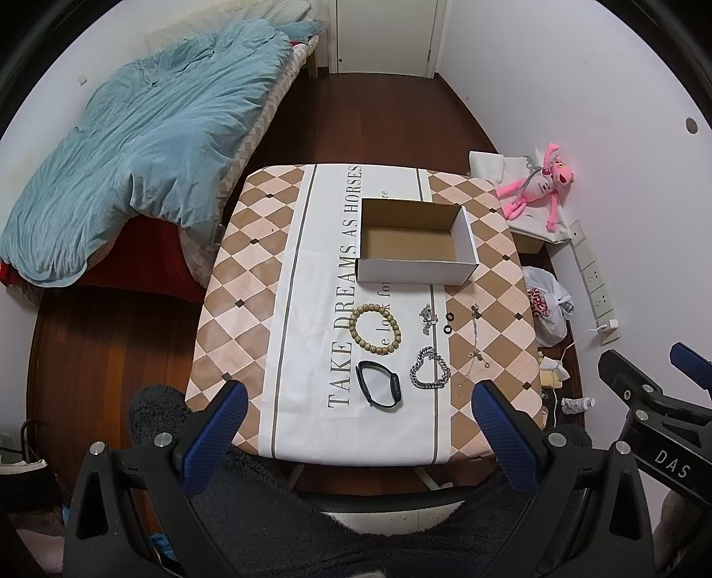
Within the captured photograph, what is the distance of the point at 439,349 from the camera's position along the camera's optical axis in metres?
0.395

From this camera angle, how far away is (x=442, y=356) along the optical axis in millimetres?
391

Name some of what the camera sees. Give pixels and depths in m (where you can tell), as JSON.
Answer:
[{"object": "wooden bead bracelet", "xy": [375, 330]}, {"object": "black wristband", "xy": [378, 383], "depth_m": 0.374}, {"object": "dark fuzzy garment", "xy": [311, 511], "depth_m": 0.281}, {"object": "empty white cardboard box", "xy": [416, 242], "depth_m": 0.471}, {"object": "silver heart-shaped chain", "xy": [430, 369]}, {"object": "thin chain", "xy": [476, 352]}]

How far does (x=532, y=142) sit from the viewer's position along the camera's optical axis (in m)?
0.878

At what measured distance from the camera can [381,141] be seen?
130.9 cm

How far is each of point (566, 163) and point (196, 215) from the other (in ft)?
3.908

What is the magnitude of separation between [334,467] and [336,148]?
4.646ft

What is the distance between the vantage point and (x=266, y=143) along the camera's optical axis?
4.238 ft

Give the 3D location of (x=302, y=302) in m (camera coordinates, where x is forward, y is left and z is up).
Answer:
(0.422, 0.086, 0.001)

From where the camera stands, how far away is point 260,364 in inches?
14.95

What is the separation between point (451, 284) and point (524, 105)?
1.155 meters

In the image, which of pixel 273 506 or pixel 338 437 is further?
pixel 338 437

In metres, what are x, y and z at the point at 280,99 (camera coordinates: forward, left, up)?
(0.801, 0.293, 0.779)

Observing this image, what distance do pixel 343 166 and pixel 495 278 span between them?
15.76 inches

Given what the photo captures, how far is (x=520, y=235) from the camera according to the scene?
851 millimetres

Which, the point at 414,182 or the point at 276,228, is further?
the point at 414,182

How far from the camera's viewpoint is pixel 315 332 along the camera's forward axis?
0.402 m

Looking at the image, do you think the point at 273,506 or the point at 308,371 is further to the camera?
the point at 308,371
